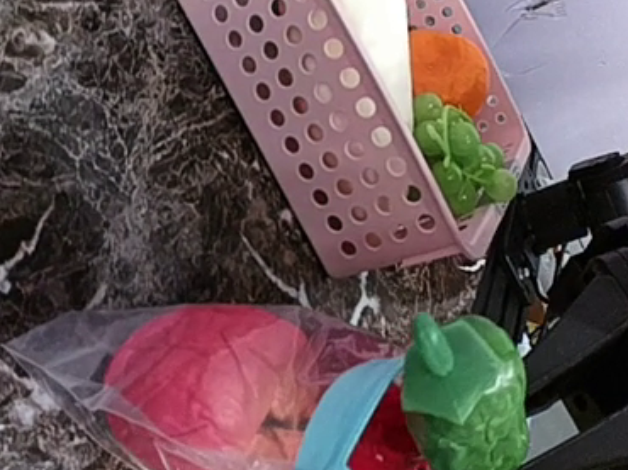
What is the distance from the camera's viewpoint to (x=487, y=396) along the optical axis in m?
0.112

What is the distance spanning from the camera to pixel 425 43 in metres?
0.379

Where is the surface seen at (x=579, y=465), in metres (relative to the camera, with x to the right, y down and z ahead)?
(0.077, 0.067, 0.148)

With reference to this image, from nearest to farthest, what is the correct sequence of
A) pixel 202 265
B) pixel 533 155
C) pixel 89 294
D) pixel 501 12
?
pixel 89 294 < pixel 202 265 < pixel 501 12 < pixel 533 155

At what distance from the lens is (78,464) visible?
17.7cm

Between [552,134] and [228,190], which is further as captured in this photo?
[552,134]

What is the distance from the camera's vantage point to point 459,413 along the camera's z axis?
0.360ft

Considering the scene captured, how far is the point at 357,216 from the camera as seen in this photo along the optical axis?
0.931 ft

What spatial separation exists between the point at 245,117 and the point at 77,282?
0.426ft

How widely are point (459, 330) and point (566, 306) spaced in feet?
0.408

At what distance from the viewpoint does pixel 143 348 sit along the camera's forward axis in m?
0.147

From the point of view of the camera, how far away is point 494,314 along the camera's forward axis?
0.476 m

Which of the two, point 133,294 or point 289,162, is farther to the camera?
point 289,162

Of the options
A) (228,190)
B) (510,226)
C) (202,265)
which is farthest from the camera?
(510,226)

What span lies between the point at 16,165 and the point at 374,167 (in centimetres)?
15.4

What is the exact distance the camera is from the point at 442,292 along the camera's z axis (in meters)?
0.410

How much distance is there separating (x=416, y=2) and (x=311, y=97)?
0.650 feet

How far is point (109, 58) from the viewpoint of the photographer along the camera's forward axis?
0.238 m

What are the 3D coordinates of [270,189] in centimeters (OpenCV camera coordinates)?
(-2.2, -2.3, 29.8)

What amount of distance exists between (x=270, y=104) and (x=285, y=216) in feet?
0.193

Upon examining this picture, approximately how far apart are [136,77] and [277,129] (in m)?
0.073

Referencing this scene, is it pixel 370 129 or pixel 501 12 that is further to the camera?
pixel 501 12

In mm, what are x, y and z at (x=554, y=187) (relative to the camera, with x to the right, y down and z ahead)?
(245, -46, 558)
